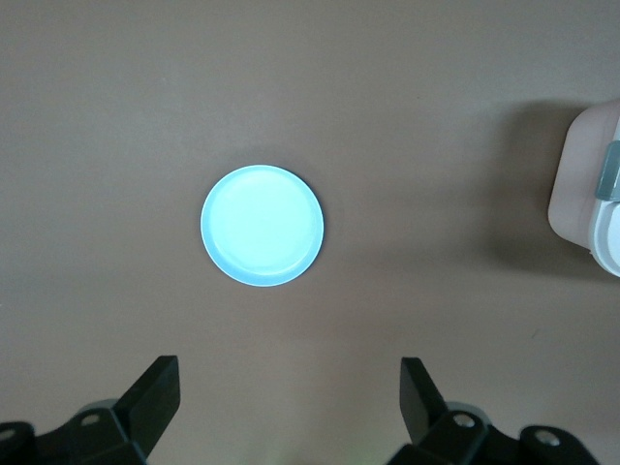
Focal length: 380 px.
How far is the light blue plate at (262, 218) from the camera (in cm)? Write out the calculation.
Physical size ≈ 18.5 cm
Edges: (218, 182), (305, 269)
Apparent size = √((305 - 218)² + (269 - 182)²) = 123 px
Depth = focal length × physical size / apparent size = 380 × 18.5 / 123 = 57.2 cm
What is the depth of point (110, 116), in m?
0.558
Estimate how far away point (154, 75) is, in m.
0.545
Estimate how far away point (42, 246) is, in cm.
60.2
